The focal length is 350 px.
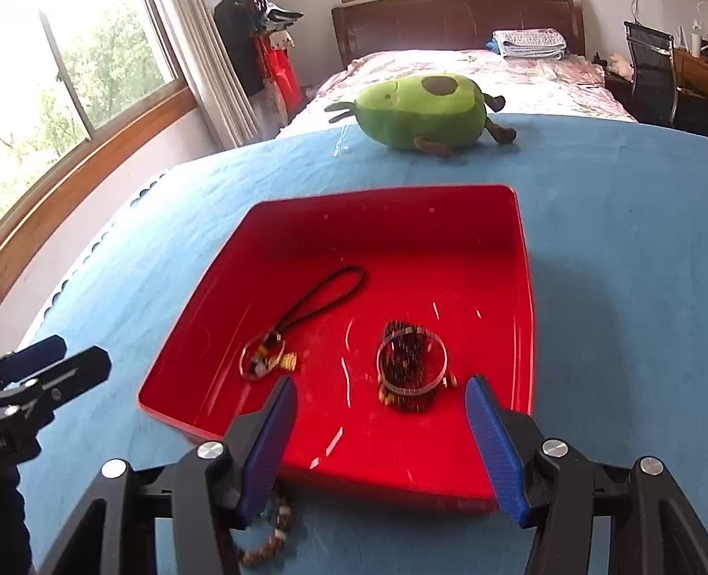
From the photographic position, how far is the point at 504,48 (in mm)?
1585

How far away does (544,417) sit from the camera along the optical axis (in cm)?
19.3

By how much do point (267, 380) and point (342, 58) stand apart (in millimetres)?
2705

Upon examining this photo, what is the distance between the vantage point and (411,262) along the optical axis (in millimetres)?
322

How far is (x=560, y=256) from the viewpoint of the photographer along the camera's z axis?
0.901 feet

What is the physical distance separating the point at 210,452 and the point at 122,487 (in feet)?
0.080

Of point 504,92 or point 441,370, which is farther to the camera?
point 504,92

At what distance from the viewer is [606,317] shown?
22.2 cm

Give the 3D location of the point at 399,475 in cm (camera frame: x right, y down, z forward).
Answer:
(2.7, 11.9, 19.7)

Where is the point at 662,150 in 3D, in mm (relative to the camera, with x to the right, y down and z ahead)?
(455, -211, 340)

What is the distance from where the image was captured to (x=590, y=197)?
0.313m

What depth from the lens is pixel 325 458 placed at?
219mm

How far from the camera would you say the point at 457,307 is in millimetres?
275

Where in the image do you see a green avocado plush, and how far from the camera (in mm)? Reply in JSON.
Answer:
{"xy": [422, 111], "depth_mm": 405}

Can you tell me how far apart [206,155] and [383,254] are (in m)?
1.866

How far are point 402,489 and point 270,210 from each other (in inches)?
11.21

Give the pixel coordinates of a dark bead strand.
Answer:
[410, 358]

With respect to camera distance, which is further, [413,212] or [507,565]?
[413,212]

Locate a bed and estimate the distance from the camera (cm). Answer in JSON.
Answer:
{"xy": [496, 68], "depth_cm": 162.6}

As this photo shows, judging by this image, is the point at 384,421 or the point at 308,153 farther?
the point at 308,153
